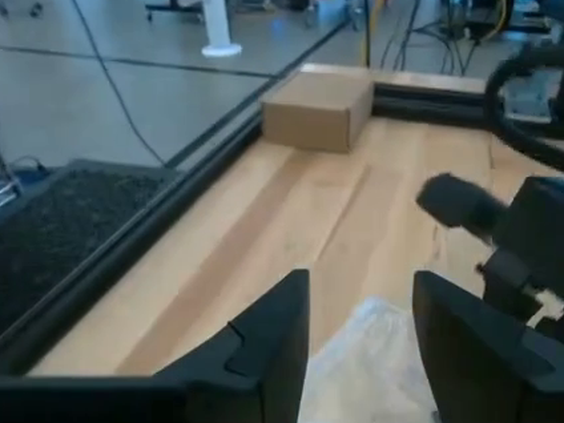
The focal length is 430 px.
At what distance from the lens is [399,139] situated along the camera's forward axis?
50.4cm

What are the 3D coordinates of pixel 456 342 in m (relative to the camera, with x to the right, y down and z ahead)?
(0.032, 0.024, 0.076)

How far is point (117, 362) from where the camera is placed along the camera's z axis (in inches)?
11.34

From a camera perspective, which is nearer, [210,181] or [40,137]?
[210,181]

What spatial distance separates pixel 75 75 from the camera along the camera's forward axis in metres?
3.055

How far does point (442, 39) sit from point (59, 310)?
3.540 metres

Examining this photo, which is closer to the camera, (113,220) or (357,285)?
(357,285)

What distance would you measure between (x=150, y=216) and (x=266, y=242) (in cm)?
10.3

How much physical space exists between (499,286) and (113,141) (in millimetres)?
2250

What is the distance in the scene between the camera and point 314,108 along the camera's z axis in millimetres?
471

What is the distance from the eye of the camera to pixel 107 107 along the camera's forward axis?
257.3 cm

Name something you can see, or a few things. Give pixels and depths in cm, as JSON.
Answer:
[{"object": "cardboard box", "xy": [315, 108], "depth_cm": 47.0}]

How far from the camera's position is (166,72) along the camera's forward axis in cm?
298.5

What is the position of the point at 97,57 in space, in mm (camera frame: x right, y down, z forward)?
(-1328, -1117, 3287)

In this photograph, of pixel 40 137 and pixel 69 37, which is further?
pixel 69 37

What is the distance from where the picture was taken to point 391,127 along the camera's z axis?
53.1cm

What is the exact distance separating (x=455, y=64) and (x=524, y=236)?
2987mm

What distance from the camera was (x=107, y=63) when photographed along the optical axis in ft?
10.555
